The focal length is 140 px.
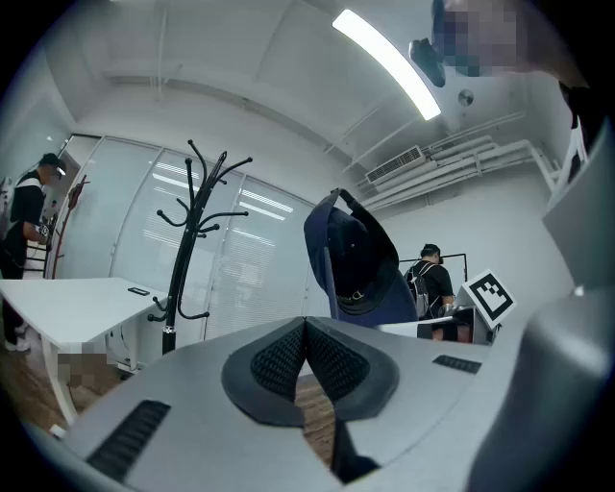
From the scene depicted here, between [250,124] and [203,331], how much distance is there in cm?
259.8

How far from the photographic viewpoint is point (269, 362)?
67mm

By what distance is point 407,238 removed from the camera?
6.631 feet

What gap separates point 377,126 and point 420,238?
175.1 cm

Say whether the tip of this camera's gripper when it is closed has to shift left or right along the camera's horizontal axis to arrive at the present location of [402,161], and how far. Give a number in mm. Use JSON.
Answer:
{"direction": "right", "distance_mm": 1255}

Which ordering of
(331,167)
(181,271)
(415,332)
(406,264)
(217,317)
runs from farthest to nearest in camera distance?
1. (331,167)
2. (406,264)
3. (217,317)
4. (181,271)
5. (415,332)

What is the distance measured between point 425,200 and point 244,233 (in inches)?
104.20

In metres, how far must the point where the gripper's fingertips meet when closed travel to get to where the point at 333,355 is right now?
0.039

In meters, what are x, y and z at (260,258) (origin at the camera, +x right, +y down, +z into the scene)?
(-0.484, 0.156, 1.493)

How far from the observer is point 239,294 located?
133.3 cm

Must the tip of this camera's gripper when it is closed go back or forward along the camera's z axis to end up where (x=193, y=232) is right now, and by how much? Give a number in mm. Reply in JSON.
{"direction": "forward", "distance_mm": 307}

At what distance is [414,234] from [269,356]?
2.532 m

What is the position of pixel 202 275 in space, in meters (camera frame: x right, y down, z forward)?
(-0.983, 0.294, 1.183)

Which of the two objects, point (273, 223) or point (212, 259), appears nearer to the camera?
point (212, 259)

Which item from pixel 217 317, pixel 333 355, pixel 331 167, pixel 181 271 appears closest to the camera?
pixel 333 355

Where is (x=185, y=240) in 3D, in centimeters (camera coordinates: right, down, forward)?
(-39.3, -1.2, 39.3)

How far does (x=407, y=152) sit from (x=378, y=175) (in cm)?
56.2

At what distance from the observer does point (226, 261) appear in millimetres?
1319

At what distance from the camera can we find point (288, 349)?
83 mm

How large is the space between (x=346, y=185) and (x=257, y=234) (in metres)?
1.799

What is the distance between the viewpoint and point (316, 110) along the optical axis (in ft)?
5.084

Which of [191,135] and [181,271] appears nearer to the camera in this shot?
[181,271]

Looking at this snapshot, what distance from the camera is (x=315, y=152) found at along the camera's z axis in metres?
2.168

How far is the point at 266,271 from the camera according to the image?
1.505 meters

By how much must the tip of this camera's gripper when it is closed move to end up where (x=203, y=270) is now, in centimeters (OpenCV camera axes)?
(-98.5, 19.6, 108.4)

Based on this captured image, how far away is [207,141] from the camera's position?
4.319 feet
